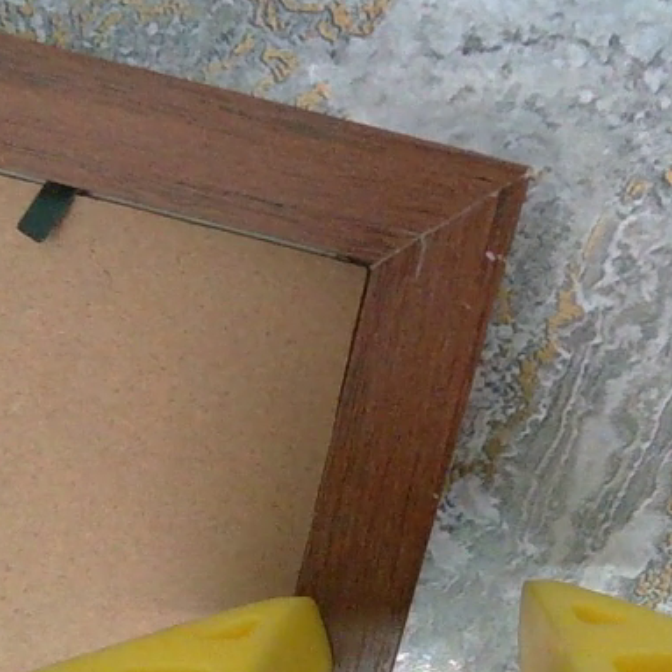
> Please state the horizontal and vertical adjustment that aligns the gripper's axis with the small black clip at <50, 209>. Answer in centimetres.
Left by 4.8 centimetres and up by 5.1 centimetres
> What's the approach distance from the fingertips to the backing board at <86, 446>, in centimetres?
1.6 centimetres
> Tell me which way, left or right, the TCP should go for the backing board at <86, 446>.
Left
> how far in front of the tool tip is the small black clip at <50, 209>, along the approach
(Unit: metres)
0.021 metres
